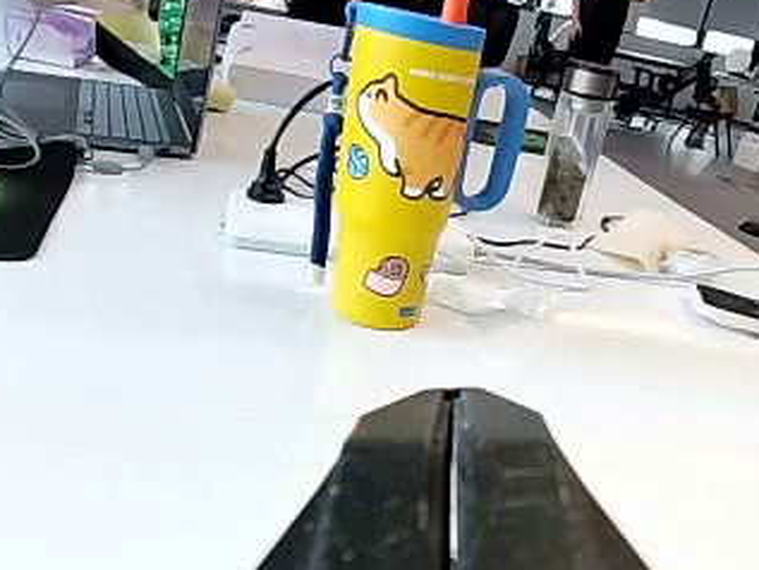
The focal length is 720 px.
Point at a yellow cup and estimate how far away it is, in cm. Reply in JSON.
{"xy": [420, 80], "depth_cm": 38.0}
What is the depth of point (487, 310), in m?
0.52
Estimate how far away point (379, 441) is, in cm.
7.7
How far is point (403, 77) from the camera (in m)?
0.38
